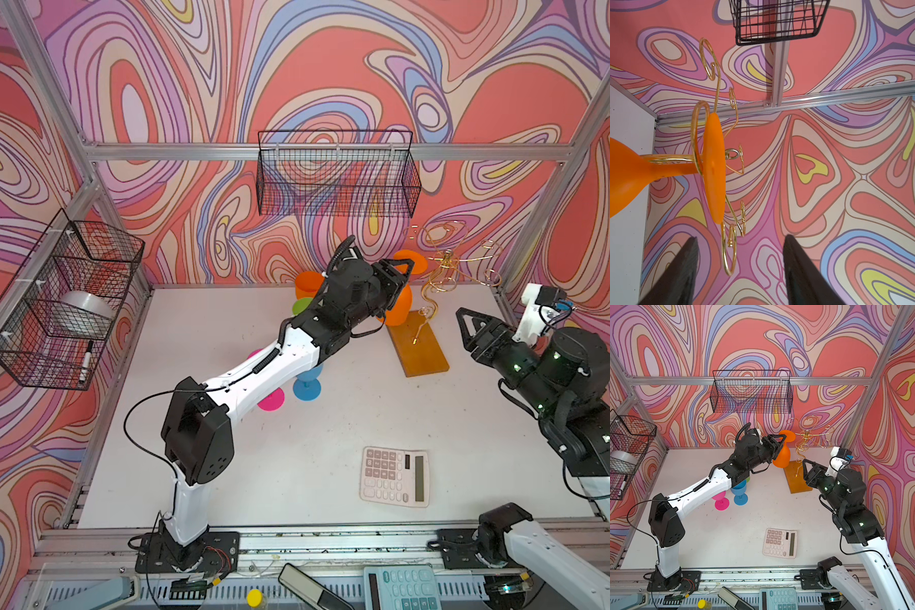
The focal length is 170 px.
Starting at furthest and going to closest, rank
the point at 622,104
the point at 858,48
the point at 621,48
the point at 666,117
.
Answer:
1. the point at 666,117
2. the point at 858,48
3. the point at 622,104
4. the point at 621,48

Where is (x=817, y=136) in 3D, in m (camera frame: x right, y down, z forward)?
(0.181, -0.052, 0.611)

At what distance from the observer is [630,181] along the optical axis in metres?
0.108

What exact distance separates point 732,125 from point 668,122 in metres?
0.252

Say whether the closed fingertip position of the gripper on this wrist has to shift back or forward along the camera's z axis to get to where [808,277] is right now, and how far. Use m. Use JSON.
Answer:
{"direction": "back", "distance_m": 0.024}

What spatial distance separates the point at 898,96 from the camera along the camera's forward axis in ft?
2.105

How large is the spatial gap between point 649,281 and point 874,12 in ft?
2.938

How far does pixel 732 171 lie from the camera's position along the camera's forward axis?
0.584m

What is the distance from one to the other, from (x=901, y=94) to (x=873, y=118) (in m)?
0.119

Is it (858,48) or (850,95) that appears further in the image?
(850,95)

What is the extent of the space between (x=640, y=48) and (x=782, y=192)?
0.530 m

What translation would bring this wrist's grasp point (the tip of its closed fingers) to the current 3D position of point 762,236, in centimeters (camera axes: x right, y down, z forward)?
(1.0, 18.9, 43.1)

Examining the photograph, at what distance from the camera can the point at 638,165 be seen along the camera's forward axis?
0.113 m

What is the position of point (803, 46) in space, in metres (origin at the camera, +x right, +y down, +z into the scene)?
(0.098, -0.247, 0.441)

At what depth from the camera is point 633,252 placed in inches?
16.81

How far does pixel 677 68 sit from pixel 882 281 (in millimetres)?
755

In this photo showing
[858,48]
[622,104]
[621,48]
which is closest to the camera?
[621,48]

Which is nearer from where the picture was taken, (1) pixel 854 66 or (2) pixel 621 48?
(2) pixel 621 48

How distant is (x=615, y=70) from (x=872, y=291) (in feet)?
2.829

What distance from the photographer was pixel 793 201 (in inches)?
21.70

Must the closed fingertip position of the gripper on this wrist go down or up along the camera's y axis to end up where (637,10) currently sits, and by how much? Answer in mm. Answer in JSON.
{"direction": "up", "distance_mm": 307}

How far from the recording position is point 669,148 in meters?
0.617

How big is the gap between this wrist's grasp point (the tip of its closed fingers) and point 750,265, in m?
0.487

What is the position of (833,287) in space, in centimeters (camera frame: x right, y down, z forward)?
(18.4, 33.6, 49.1)

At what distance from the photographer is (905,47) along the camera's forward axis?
0.502m

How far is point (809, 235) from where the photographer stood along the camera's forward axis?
20.69 inches
